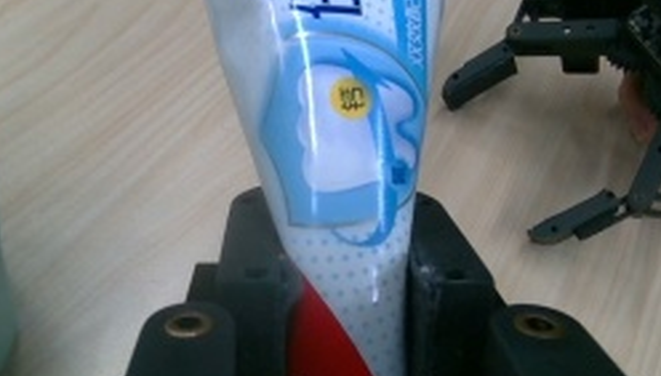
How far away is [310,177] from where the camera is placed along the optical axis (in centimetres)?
7.5

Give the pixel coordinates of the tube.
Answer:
[339, 78]

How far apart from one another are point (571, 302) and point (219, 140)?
0.180 m

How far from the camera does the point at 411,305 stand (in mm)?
82

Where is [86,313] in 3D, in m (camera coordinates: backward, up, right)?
(-0.208, -0.047, -0.091)

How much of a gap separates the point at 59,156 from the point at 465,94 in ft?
0.667

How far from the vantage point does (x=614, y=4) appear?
11.23 inches

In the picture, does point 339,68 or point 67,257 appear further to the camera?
point 67,257

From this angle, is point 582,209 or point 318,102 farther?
point 582,209

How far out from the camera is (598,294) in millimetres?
285

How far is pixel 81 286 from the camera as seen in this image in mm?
213

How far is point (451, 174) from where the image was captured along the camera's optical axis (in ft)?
0.976

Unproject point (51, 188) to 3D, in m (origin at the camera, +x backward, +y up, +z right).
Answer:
(-0.230, 0.000, -0.115)

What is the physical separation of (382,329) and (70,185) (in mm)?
193

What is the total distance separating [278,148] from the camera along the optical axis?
7.5cm

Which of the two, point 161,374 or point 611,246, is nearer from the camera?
point 161,374

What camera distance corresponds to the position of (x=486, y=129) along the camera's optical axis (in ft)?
1.055
